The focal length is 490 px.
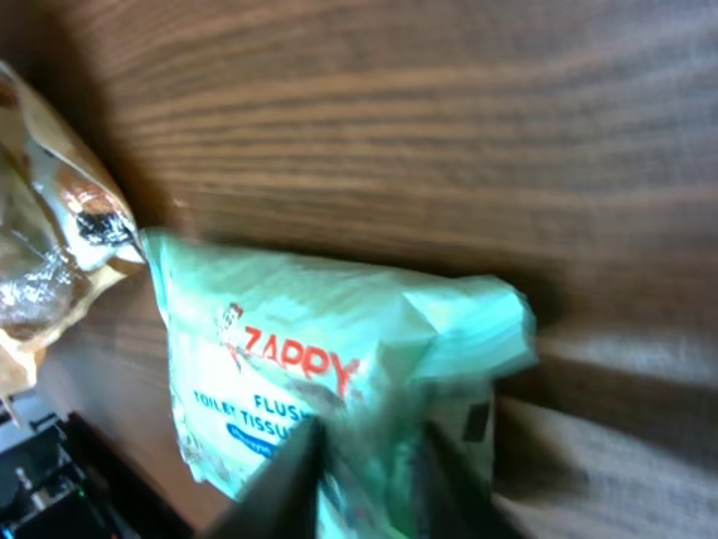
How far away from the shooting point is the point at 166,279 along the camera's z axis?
0.429 feet

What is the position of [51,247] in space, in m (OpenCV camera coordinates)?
(-0.120, -0.009, 0.189)

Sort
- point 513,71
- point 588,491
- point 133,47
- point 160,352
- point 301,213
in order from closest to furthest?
1. point 513,71
2. point 588,491
3. point 301,213
4. point 133,47
5. point 160,352

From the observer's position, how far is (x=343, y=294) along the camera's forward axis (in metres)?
0.093

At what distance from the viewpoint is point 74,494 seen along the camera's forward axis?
16.18 inches

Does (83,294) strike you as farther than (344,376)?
Yes

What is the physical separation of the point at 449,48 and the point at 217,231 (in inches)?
3.85

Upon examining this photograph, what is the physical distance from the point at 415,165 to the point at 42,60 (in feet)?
0.597

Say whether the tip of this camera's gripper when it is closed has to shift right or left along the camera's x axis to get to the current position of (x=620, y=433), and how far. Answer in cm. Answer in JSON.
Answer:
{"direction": "right", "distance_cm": 4.5}

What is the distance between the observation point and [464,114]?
0.266ft

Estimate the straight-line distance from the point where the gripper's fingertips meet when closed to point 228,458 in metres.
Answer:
0.043

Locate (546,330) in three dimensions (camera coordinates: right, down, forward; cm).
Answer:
(3.4, 1.1, 8.7)

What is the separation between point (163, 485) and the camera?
0.347 metres

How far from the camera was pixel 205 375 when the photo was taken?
11.7 cm

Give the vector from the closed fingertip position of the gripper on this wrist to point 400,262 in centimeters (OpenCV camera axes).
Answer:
(0.8, -3.6, 1.0)

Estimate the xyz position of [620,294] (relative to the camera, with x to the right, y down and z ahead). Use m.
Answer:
(0.041, 0.004, 0.075)

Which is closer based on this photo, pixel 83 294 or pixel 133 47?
pixel 133 47

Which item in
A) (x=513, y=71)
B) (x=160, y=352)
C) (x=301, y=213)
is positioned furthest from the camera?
(x=160, y=352)

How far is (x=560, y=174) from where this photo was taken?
7.4 cm

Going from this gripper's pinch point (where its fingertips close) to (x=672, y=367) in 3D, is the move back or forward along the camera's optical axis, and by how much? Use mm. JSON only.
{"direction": "back", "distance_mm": 21}

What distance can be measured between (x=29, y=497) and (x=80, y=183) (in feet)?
1.161

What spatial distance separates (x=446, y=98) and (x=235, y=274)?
0.200 ft

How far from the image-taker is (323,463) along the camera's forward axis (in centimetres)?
8.8

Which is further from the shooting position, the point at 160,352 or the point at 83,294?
the point at 160,352

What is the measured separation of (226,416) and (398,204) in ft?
0.210

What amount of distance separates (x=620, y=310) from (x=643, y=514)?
42mm

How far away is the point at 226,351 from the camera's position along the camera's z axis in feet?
0.357
